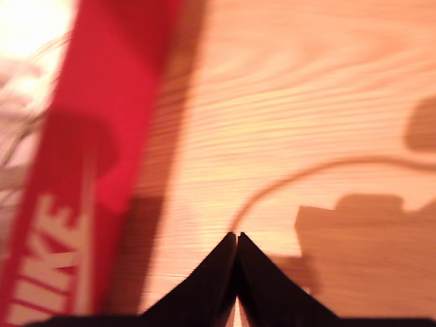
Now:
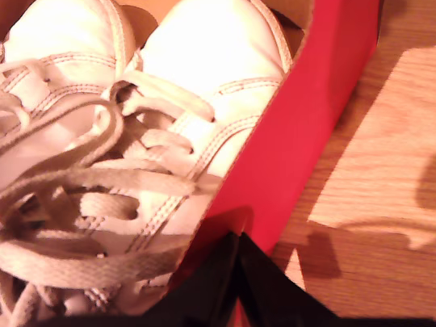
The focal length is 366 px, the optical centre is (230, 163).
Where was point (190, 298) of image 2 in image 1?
on the gripper
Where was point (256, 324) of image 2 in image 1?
on the gripper
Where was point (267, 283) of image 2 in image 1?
on the gripper
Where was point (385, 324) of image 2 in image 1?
on the gripper
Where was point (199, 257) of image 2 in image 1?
on the gripper
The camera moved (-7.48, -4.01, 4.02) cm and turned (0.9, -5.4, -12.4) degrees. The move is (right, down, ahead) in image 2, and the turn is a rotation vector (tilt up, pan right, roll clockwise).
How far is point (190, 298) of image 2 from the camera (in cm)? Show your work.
Match in image 1: it moves with the camera, so can't triangulate
Estimated depth ~ 8.6 cm
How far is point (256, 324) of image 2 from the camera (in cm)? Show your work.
Match in image 1: it moves with the camera, so can't triangulate
Estimated depth ~ 9.0 cm
